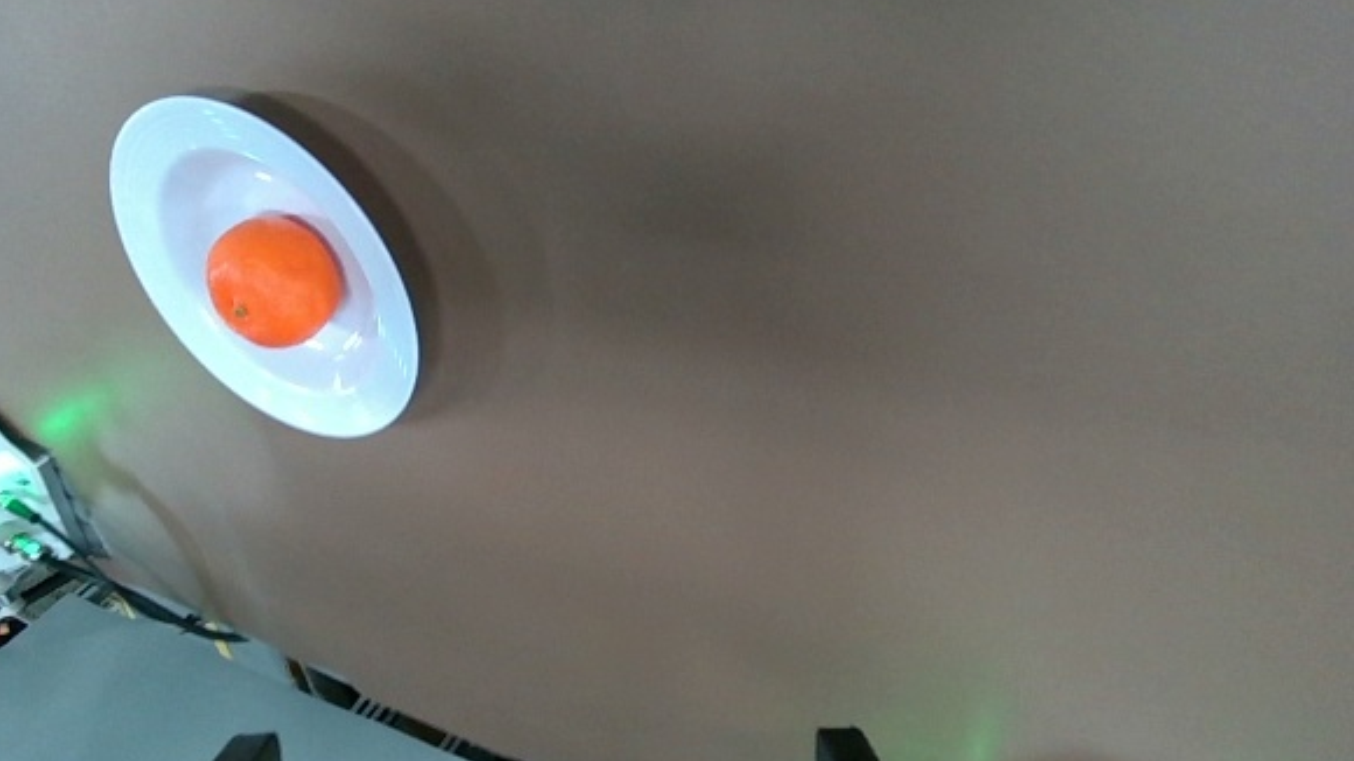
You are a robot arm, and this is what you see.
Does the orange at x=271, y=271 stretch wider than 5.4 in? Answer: no
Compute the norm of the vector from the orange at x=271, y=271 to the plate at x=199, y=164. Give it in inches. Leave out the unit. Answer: 3.1
